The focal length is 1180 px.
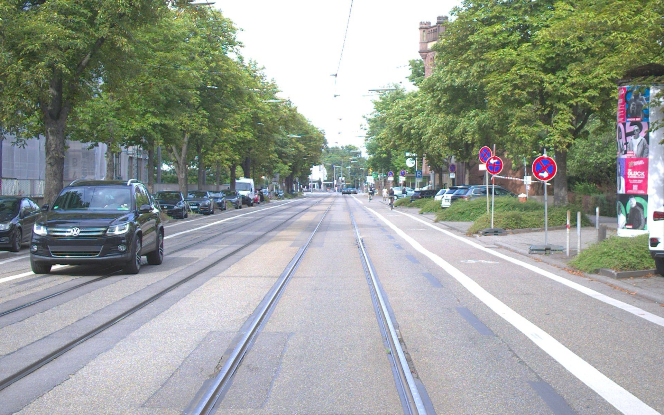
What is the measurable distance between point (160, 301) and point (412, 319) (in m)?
3.78

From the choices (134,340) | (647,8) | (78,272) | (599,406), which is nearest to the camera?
(599,406)

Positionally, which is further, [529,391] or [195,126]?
[195,126]

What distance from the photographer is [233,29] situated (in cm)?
6575

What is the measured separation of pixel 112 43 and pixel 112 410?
28.6 metres

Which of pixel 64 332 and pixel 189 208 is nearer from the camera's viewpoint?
pixel 64 332

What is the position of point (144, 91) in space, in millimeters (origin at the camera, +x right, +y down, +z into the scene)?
(-7295, -4379, 46556)

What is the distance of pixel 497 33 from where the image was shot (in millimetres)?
41337

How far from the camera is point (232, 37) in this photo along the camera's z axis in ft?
212

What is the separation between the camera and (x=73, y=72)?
3561cm

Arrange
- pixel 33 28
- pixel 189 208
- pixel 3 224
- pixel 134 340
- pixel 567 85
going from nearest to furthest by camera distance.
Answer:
1. pixel 134 340
2. pixel 3 224
3. pixel 33 28
4. pixel 567 85
5. pixel 189 208

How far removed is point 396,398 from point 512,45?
3576cm

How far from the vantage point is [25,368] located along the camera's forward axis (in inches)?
390

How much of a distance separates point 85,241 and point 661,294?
381 inches

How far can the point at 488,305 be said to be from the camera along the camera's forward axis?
51.4 feet

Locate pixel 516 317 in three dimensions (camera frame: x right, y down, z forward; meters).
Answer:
(2.25, 1.37, 14.25)

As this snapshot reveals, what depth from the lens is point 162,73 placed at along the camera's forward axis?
4580 centimetres

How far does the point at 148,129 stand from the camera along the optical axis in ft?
173

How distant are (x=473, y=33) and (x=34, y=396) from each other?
117 feet

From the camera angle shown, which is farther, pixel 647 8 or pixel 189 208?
pixel 189 208

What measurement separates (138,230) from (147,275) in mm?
1120

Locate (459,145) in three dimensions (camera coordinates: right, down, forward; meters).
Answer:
(8.62, -3.82, 78.76)

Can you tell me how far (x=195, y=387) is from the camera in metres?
9.08
